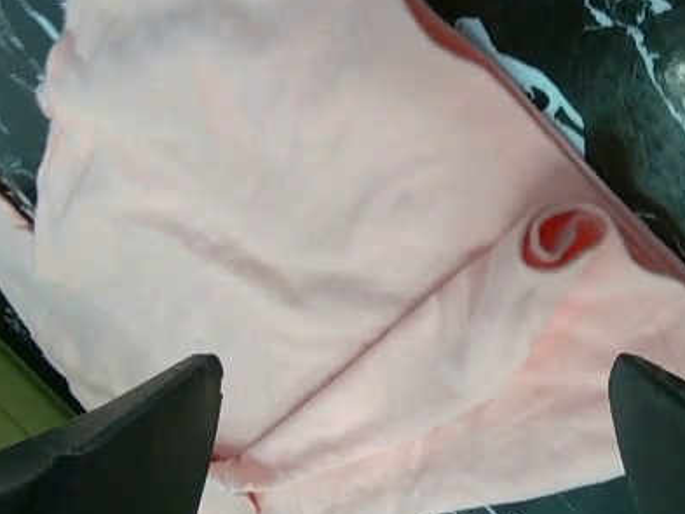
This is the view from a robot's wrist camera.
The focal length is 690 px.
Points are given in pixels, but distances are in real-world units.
Q: Measure the spot at (642, 328) to the spot at (560, 330), straight line.
A: 31 mm.
Q: Let me know the depth of the spot at (161, 96).
A: 302 mm.
Q: If I'm looking through this camera, how far away is the spot at (642, 328)?
A: 203 mm.
Q: How much larger is the depth of the spot at (560, 330) than that of the spot at (570, 108)?
A: 47 mm.
